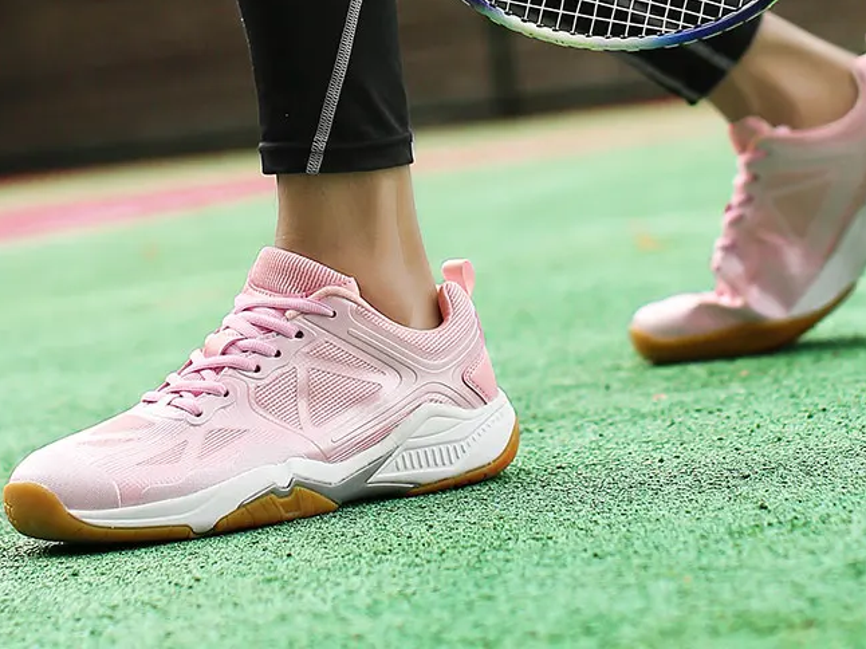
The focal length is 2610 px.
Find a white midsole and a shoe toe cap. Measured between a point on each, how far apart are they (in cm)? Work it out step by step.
White midsole: at (397, 468), depth ≈ 135.8 cm
Shoe toe cap: at (69, 479), depth ≈ 128.4 cm
Offset across the image ≈ 15.9 cm
Depth offset = 135.8 - 128.4 = 7.4 cm
Straight-line distance = √(offset across the image² + depth offset²) = √(15.9² + 7.4²) = 17.5 cm
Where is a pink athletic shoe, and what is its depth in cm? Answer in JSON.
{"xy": [282, 417], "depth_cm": 134.0}
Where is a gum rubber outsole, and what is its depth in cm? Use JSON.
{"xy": [250, 515], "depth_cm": 130.8}
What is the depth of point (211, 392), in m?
1.341
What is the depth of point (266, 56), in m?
1.343
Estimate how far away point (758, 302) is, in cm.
171.2
